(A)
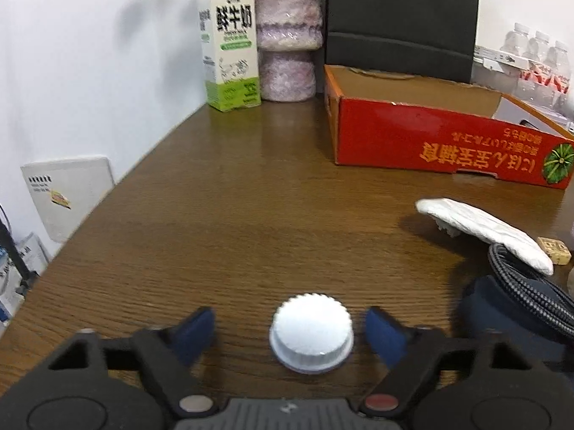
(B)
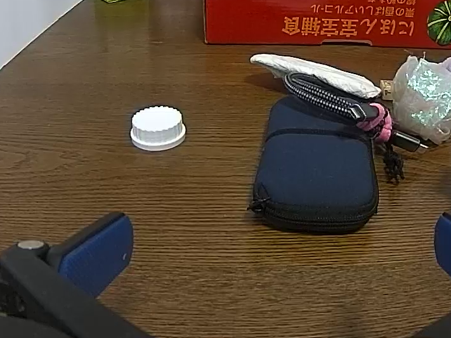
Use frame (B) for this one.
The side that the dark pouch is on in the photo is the right.
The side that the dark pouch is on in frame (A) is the right.
